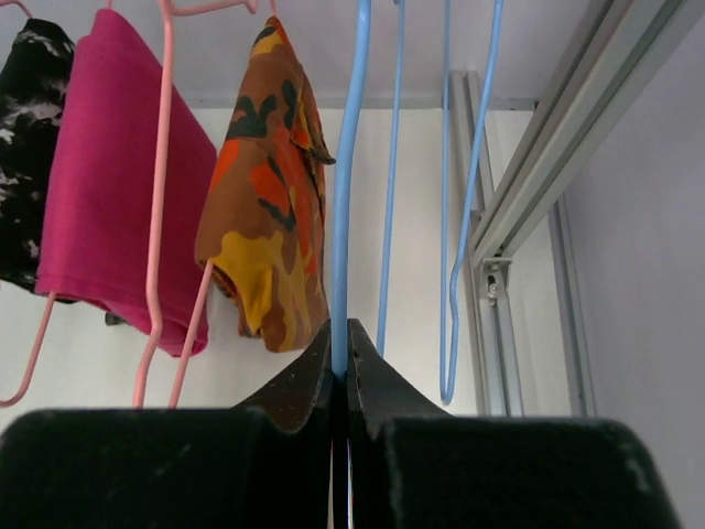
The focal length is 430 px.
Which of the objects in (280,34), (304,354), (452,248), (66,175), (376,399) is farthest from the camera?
(452,248)

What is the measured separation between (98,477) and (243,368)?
54.0 centimetres

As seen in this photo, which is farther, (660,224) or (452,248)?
(452,248)

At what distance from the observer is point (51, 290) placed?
29.5 cm

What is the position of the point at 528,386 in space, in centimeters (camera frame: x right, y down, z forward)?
(21.4, 14.4, 52.2)

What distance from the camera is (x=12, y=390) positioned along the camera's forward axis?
547 mm

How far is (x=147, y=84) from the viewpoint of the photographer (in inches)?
14.99

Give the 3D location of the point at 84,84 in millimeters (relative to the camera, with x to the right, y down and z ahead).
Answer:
(-211, -144, 335)

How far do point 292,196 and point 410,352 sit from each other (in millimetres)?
274

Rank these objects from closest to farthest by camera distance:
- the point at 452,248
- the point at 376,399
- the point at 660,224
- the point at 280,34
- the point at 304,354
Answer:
the point at 376,399
the point at 304,354
the point at 280,34
the point at 660,224
the point at 452,248

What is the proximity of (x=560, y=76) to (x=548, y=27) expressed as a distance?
0.370 meters

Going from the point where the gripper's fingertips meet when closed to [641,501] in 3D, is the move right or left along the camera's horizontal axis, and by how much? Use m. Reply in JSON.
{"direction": "right", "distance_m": 0.024}

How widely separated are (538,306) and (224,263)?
0.439 m

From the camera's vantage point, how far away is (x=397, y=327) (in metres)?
0.555

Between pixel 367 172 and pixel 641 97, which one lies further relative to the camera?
pixel 367 172

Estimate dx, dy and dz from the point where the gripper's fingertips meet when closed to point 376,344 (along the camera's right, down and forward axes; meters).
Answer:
(0.034, 0.077, 0.402)

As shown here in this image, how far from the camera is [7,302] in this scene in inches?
23.23

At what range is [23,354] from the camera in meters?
0.563

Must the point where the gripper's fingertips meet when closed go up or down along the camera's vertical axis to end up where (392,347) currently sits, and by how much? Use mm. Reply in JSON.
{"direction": "down", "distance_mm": 80}

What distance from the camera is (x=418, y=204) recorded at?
0.617 m

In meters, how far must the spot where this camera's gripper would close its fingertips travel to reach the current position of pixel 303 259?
0.238

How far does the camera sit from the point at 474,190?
23.01 inches

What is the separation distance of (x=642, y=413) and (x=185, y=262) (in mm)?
500

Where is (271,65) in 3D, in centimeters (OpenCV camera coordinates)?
(-6.8, -17.2, 36.3)

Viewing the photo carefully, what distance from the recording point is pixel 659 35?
0.219 metres

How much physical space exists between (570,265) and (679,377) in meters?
0.216

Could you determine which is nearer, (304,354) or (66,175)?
(304,354)
